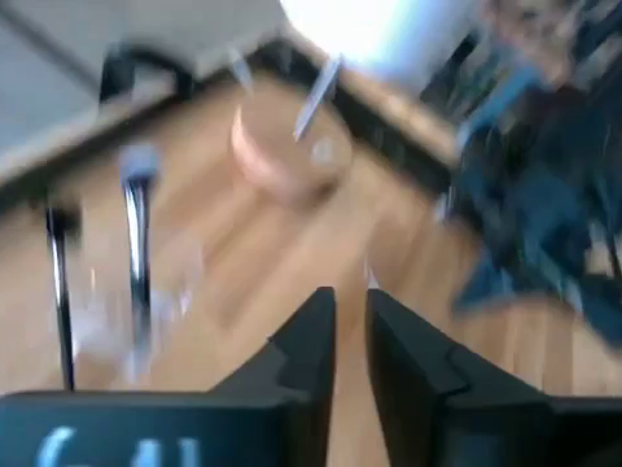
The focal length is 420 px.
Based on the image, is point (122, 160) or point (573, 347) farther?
point (573, 347)

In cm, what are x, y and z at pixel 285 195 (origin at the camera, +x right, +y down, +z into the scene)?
(-2.6, -4.0, 44.5)

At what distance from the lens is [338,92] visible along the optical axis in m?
0.575

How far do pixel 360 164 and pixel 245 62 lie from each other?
0.188m

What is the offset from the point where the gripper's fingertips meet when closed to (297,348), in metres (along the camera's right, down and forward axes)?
(-0.015, -0.001, -0.038)

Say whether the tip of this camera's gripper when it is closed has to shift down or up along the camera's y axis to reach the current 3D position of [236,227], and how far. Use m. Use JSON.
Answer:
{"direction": "up", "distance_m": 0.026}

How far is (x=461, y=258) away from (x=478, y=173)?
18.4cm

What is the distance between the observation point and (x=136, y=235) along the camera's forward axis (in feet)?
0.856

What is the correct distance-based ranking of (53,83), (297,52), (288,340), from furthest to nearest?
(53,83) → (297,52) → (288,340)

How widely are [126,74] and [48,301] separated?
0.255m

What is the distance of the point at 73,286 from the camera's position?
303 millimetres

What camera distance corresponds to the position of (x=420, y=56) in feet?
1.102

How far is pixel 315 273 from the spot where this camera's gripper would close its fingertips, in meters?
0.295

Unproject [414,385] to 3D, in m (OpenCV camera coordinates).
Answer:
(0.017, 0.026, 0.070)

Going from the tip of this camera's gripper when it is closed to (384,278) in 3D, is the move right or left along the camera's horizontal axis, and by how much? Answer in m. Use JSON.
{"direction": "right", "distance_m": 0.065}

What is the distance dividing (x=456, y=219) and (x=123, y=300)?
417 millimetres

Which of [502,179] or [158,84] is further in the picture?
[158,84]

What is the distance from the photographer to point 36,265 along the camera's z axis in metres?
0.301

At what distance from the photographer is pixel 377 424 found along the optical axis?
34.2cm

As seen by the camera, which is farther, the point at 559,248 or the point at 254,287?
the point at 254,287

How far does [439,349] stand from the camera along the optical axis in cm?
7.1

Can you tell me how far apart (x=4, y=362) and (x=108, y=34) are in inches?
69.03

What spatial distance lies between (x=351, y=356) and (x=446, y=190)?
288 mm

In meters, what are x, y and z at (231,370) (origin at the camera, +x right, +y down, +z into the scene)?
(-0.060, 0.104, 0.318)

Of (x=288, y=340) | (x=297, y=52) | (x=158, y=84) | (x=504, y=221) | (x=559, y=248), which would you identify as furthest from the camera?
(x=297, y=52)

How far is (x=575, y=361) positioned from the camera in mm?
496

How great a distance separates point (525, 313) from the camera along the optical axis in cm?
50.6
